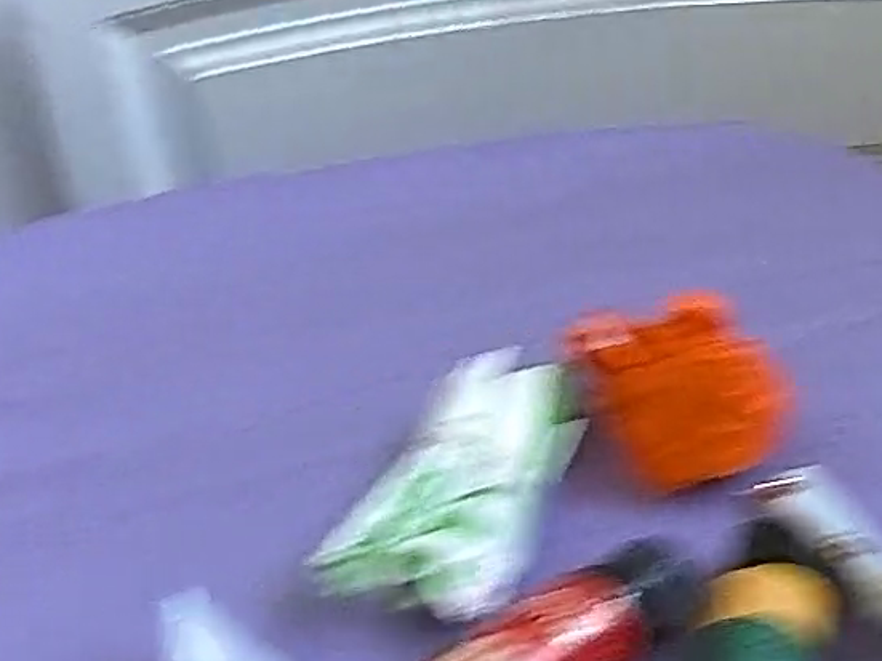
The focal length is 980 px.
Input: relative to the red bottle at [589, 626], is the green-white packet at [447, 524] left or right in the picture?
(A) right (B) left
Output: B
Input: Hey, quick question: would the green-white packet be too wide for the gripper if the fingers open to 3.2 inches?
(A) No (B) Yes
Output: A
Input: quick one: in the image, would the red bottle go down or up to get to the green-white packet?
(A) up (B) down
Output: A
